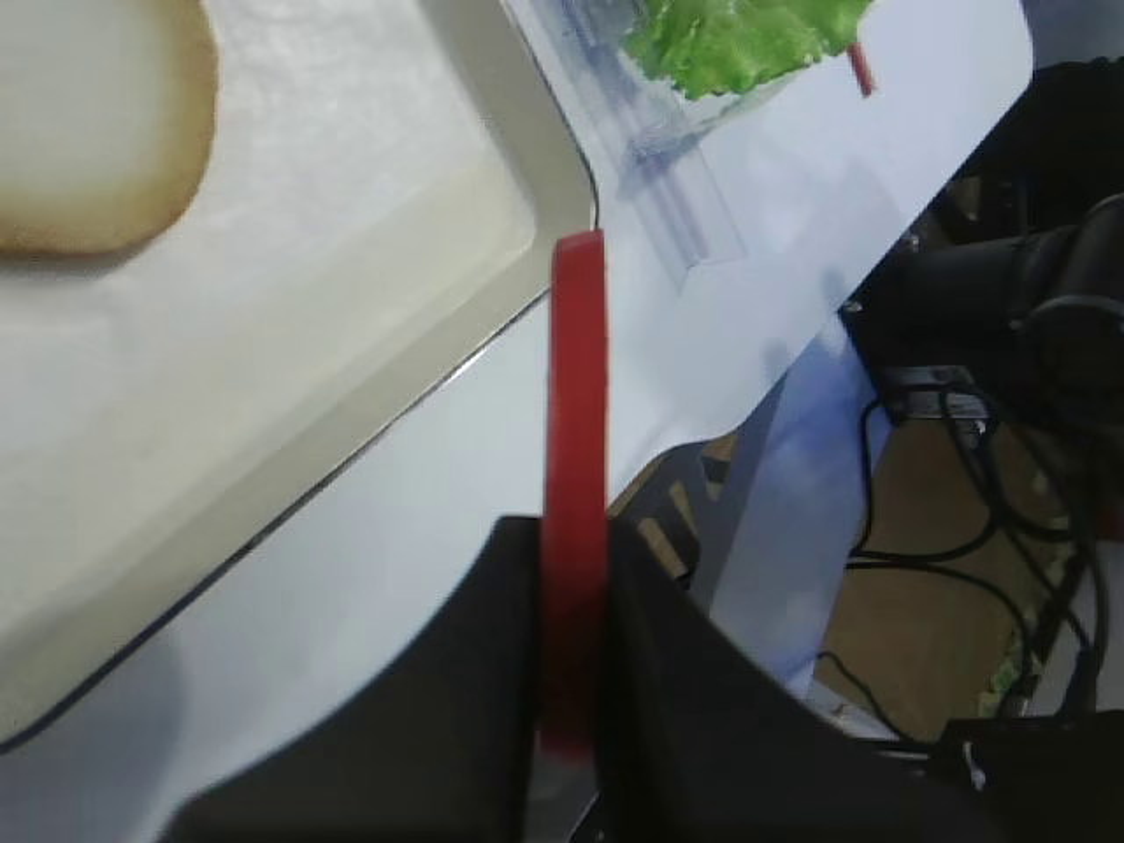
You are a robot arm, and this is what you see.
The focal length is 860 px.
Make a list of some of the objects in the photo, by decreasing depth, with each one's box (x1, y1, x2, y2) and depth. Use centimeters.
clear plastic container: [529, 0, 746, 283], 36.5 cm
green lettuce: [623, 0, 873, 100], 34.5 cm
beige tray: [0, 0, 594, 745], 28.7 cm
round bread: [0, 0, 218, 255], 21.9 cm

